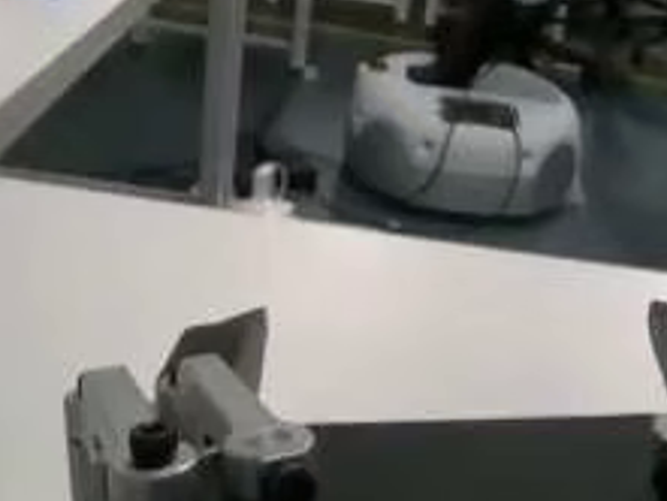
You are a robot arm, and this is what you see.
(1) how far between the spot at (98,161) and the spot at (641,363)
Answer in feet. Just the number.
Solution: 7.0
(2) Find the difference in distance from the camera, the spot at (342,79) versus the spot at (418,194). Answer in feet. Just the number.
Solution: 3.0
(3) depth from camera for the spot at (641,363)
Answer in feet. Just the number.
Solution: 1.7
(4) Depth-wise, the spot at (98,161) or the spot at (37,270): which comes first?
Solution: spot at (37,270)
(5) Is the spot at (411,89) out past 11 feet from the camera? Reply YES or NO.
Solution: NO
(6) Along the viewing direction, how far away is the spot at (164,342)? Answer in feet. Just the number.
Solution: 1.7
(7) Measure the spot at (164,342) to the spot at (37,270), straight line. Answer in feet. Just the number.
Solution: 0.3
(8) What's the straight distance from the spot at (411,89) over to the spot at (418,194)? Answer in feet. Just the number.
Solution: 0.9
